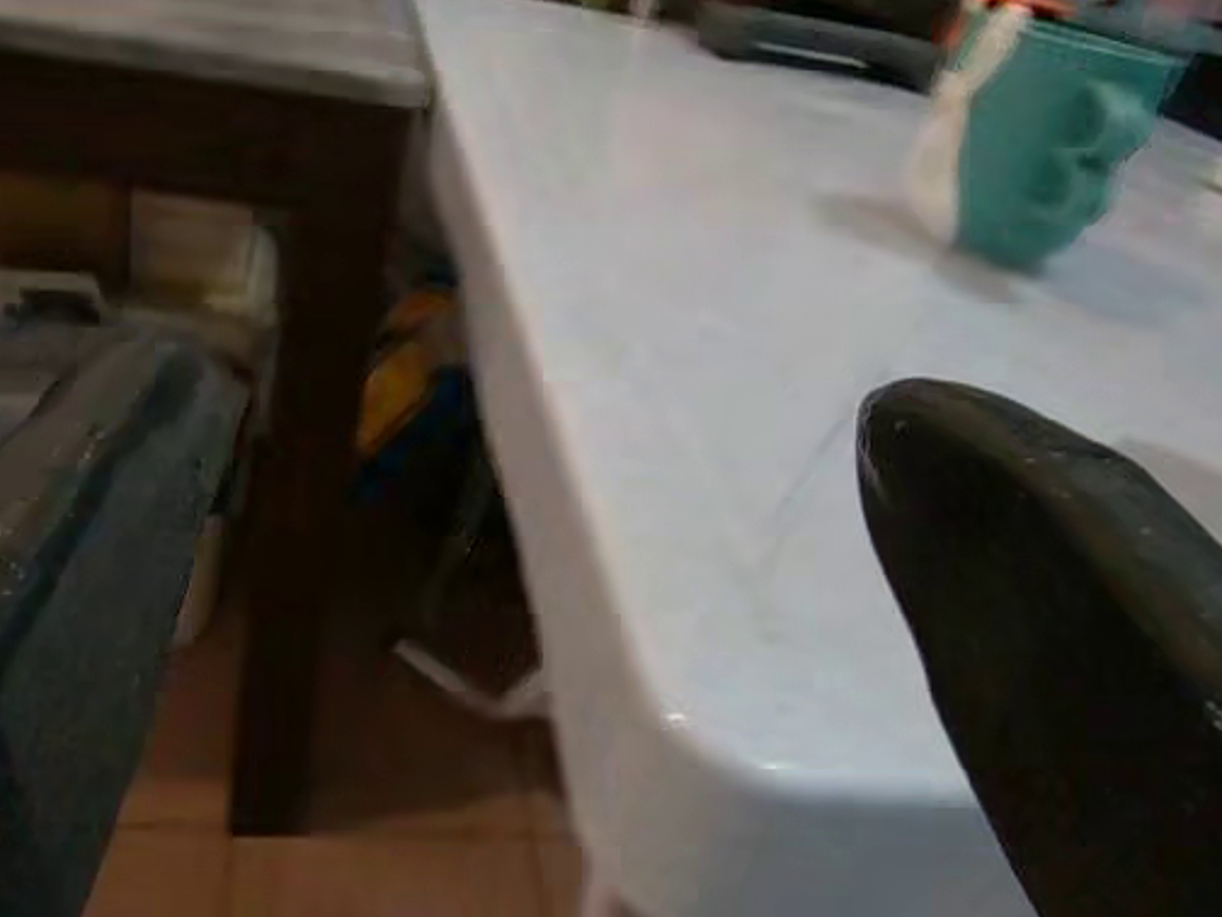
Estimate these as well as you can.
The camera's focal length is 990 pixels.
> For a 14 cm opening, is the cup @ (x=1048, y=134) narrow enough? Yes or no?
Yes.
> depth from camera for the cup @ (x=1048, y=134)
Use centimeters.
38.0 cm.
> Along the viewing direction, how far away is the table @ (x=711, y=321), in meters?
0.325 m.
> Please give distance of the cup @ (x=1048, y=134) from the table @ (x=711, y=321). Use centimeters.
17.1 cm.
